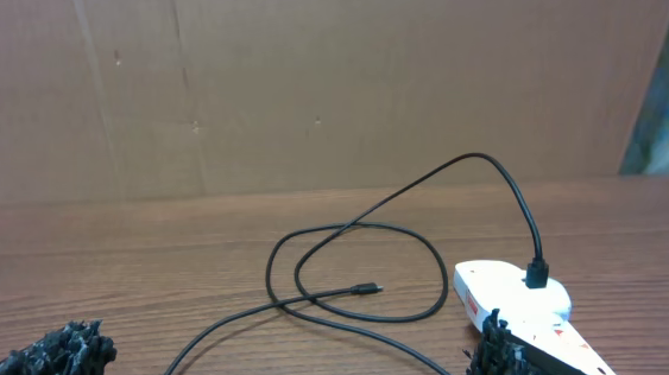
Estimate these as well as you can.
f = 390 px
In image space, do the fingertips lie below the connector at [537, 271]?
Yes

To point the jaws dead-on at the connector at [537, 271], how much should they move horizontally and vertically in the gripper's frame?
Right: 18.5 cm and down: 9.5 cm

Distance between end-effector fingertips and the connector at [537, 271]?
About 26.9 cm

